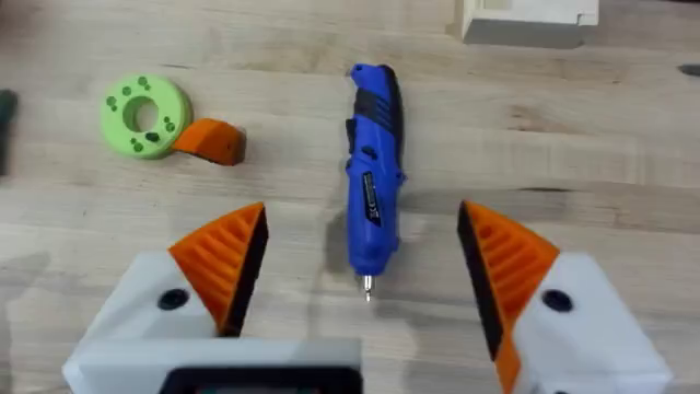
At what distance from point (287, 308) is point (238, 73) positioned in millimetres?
251

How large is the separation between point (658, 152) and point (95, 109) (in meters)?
0.587

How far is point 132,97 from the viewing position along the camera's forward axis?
409mm

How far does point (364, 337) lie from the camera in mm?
401

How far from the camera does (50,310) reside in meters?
0.419

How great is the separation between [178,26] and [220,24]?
0.151ft

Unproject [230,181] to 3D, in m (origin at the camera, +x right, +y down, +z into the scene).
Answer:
(-0.130, -0.010, 0.419)

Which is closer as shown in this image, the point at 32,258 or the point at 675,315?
the point at 675,315

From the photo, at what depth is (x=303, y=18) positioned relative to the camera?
0.429m

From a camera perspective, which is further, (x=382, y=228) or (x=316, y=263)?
(x=316, y=263)

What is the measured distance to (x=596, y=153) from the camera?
403mm

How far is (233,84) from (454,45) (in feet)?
0.777

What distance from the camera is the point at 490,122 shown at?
0.411 m

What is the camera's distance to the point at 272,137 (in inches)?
16.56

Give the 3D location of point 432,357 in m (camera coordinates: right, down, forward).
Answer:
(0.077, 0.165, 0.396)

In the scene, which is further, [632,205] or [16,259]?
[16,259]

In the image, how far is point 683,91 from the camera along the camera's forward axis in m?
0.403
